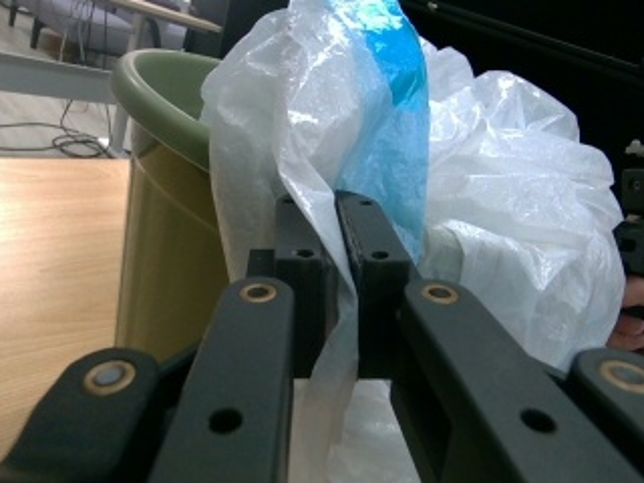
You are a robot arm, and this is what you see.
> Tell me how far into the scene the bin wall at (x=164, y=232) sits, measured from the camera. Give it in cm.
15.2 centimetres
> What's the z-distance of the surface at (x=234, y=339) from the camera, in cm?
6.4 centimetres
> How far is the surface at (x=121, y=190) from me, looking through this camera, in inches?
19.4 inches
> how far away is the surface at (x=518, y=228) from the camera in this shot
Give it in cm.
16.2 centimetres
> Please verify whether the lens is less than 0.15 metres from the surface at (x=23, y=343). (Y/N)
N
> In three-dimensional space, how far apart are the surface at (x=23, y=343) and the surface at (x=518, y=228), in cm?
29.3 centimetres
